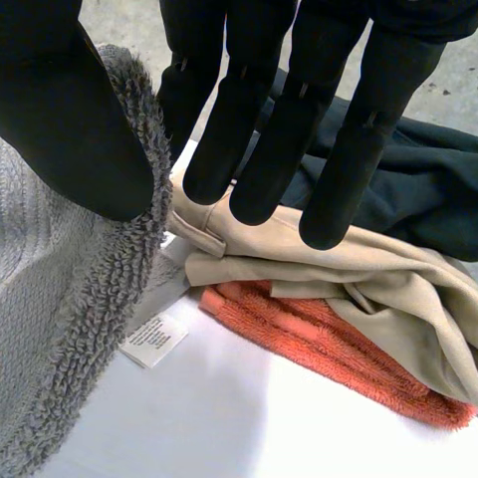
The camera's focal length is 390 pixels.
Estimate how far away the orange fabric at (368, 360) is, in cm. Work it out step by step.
Actual size ≈ 18.3 cm
Edge pixels: (215, 285), (476, 413)
Apparent size = √((476 - 215)² + (413 - 285)²) = 291 px
Depth = focal length × actual size / apparent size = 390 × 18.3 / 291 = 24.5 cm
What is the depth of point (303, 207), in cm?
25.4
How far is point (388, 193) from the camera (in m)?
0.241
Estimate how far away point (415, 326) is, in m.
0.214
